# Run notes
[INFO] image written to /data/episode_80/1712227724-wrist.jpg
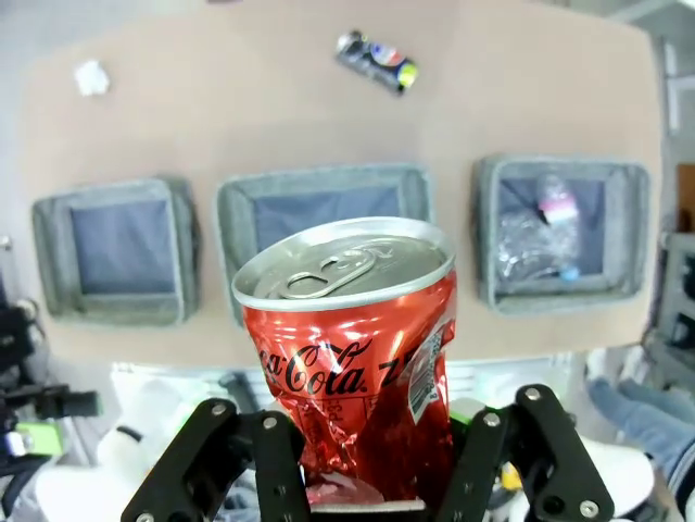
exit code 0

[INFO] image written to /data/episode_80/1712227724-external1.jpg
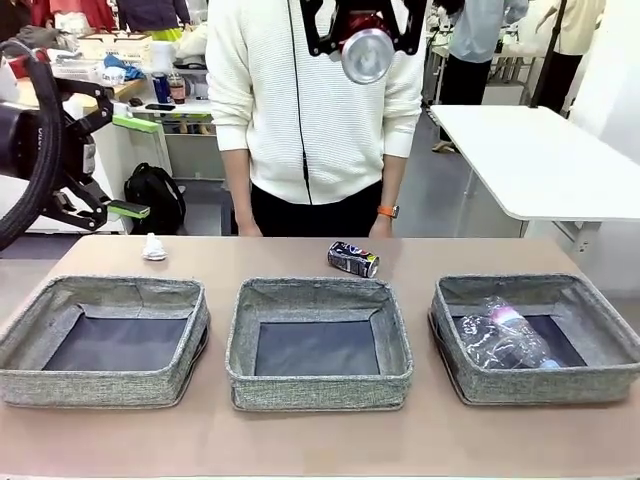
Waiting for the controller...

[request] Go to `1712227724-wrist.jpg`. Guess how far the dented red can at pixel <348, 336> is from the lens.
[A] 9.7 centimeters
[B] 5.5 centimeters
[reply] A
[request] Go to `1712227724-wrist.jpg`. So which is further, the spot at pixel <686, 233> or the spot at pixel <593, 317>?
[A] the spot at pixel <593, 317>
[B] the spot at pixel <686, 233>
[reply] B
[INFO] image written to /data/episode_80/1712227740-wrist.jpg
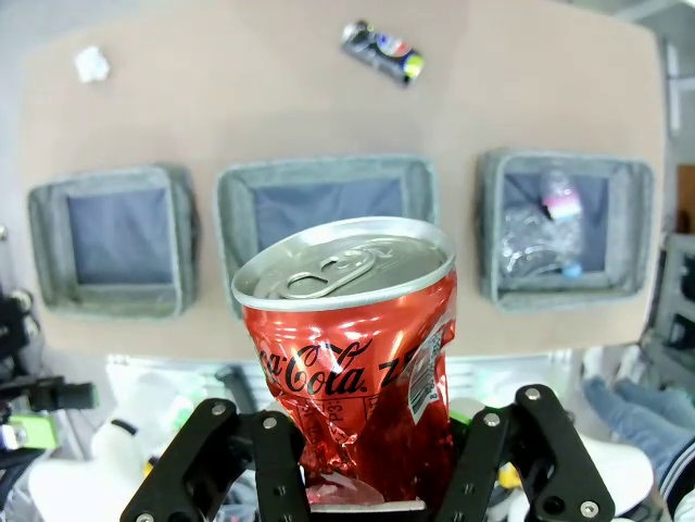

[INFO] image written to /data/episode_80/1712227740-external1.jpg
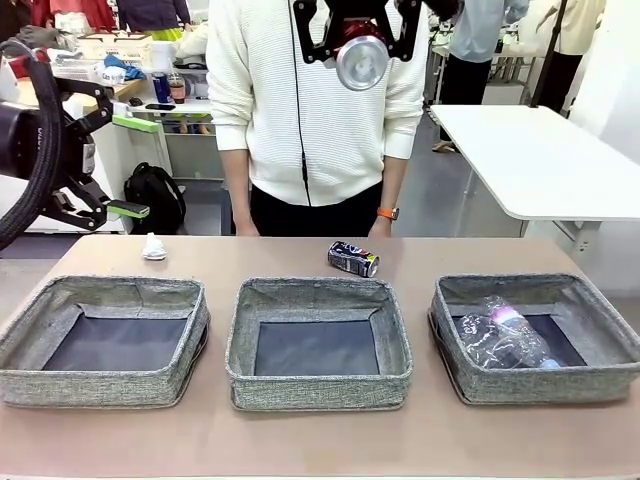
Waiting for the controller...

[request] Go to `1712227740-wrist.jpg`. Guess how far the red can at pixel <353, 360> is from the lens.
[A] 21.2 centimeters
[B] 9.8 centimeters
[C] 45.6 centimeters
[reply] B
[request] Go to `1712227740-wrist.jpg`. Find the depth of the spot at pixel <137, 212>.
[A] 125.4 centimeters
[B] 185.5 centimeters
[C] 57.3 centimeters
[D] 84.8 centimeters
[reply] C
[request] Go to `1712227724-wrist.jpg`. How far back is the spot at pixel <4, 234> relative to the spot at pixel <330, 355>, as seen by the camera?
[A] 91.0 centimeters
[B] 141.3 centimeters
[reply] B
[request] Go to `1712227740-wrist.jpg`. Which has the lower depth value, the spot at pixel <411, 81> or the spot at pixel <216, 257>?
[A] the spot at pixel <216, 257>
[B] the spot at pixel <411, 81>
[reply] B
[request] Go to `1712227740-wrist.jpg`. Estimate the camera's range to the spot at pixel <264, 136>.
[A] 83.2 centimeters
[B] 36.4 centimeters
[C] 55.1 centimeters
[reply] C
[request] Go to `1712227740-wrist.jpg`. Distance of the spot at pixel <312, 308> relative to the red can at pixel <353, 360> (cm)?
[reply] 1.7 centimeters
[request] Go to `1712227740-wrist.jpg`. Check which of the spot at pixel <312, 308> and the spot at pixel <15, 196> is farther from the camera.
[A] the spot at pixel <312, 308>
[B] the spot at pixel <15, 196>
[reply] B
